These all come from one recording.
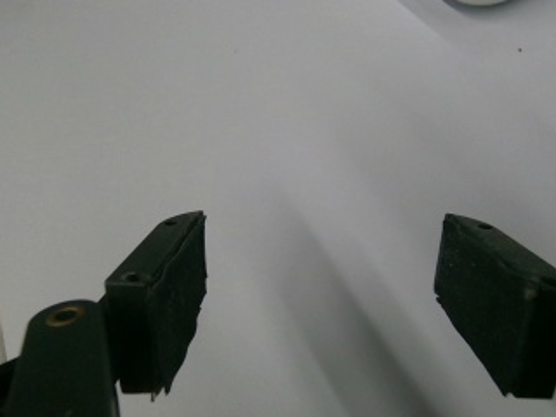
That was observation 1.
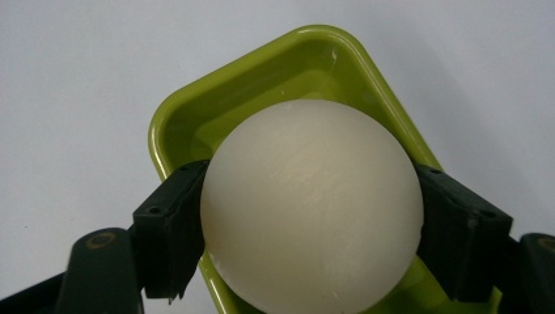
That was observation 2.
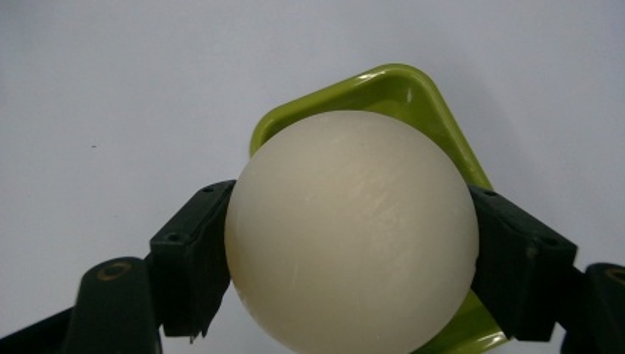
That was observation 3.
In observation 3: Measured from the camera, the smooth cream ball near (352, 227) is 6.8 cm away.
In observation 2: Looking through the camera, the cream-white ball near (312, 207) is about 6.9 cm away.
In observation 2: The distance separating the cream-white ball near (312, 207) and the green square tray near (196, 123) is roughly 7.5 cm.
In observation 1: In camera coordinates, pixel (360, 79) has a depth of 17.8 cm.
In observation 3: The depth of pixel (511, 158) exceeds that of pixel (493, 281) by 10.1 cm.
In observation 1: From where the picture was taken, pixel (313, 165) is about 16.6 cm away.
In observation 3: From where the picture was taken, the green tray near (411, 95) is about 15.8 cm away.
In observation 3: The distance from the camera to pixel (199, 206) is 8.0 cm.
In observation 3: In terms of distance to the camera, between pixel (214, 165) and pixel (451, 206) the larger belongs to pixel (214, 165).
